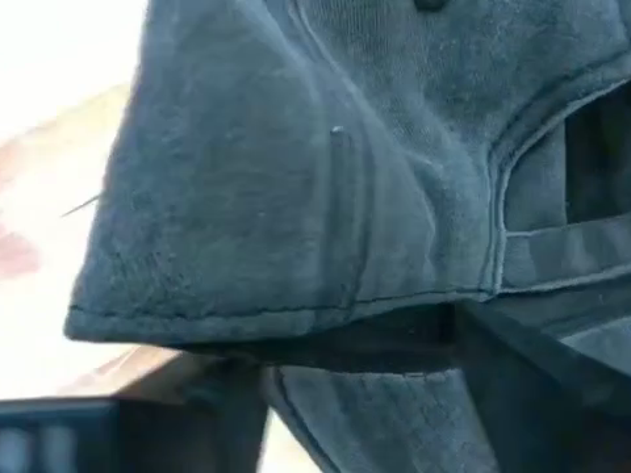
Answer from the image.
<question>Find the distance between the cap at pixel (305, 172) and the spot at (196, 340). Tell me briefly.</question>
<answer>Estimated: 38 millimetres.</answer>
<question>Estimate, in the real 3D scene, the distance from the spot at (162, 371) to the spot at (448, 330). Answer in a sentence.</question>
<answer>That's roughly 72 millimetres.</answer>
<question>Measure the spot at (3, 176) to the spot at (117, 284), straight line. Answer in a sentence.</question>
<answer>I get 56 millimetres.</answer>
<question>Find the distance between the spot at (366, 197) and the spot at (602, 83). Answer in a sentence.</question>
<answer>They're about 72 millimetres apart.</answer>
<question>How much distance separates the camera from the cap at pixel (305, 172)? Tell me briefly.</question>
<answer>Roughly 85 millimetres from the viewpoint.</answer>
